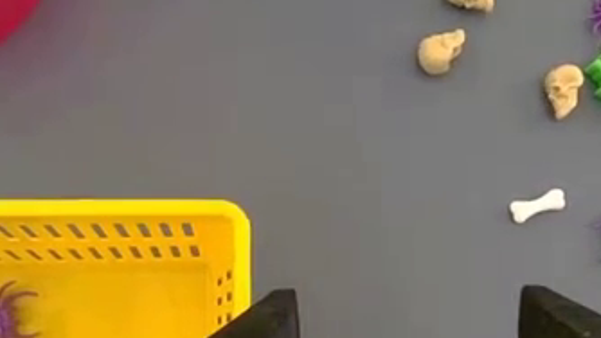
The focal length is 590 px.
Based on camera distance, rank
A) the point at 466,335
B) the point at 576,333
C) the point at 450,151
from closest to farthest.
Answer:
the point at 576,333
the point at 466,335
the point at 450,151

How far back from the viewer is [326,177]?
0.811 feet

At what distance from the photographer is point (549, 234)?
0.810 ft

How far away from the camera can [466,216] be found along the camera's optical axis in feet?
0.809

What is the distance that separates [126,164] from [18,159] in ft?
0.133

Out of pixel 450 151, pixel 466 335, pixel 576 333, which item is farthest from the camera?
pixel 450 151

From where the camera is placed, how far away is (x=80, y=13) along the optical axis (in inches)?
10.25

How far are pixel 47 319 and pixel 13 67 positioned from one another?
0.337 ft

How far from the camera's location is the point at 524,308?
0.324 feet

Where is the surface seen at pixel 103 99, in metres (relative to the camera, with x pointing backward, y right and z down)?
(-0.250, -0.079, -0.027)

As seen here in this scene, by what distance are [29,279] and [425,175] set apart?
0.527 ft

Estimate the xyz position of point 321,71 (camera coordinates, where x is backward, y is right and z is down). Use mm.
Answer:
(-261, 10, -42)

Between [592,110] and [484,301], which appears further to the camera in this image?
[592,110]

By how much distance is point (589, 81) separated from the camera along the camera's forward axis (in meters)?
0.270

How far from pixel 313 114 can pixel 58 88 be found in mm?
103

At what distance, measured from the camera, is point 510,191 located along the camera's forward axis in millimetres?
252

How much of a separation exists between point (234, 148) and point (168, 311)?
0.232 feet

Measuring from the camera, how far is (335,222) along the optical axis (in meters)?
0.242

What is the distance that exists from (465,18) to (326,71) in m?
0.071

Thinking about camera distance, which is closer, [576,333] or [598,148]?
[576,333]

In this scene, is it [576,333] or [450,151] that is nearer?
[576,333]

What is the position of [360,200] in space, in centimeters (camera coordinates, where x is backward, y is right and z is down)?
(-24.5, 2.5, 1.3)

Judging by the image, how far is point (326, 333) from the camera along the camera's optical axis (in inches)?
8.96
